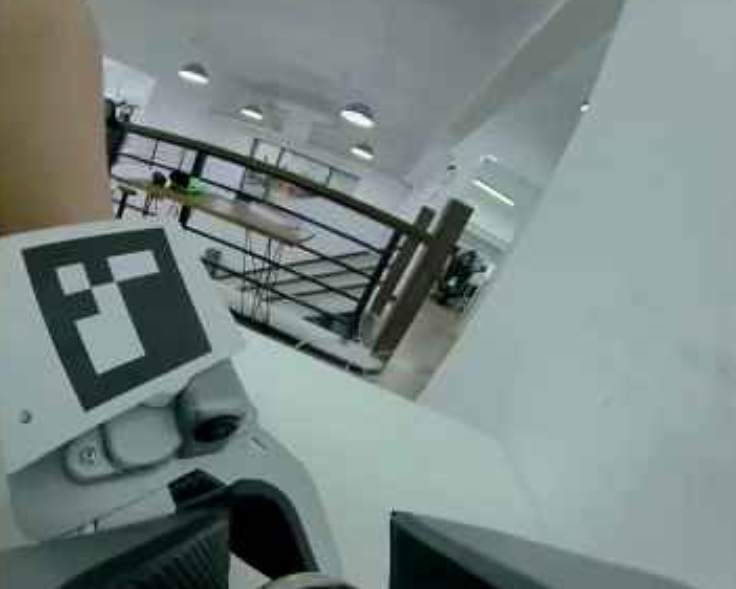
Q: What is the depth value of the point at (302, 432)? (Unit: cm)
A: approximately 29.5 centimeters
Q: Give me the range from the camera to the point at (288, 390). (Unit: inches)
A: approximately 13.5 inches
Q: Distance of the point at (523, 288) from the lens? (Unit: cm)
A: approximately 71.3 centimeters
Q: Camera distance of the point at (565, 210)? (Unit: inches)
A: approximately 26.6 inches
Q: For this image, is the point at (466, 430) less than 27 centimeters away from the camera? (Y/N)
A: N
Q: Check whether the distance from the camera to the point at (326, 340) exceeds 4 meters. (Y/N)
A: N
